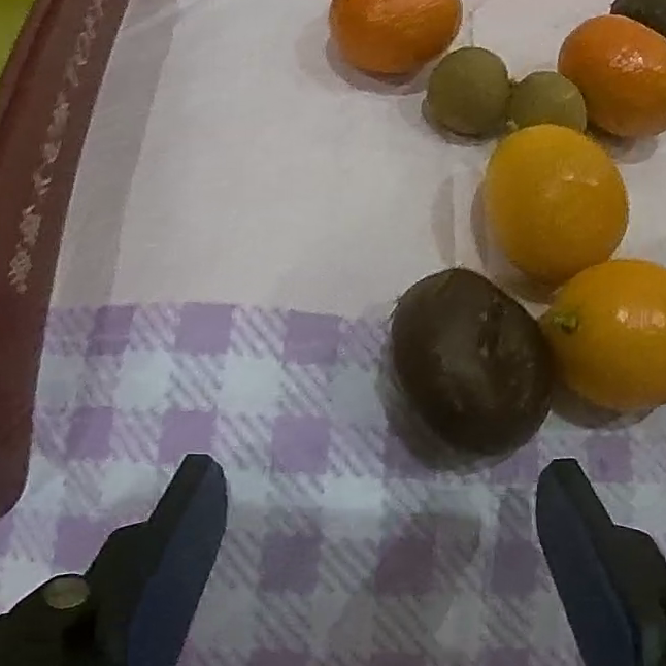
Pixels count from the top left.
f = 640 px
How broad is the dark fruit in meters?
0.040
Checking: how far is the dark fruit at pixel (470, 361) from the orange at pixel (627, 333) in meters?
0.035
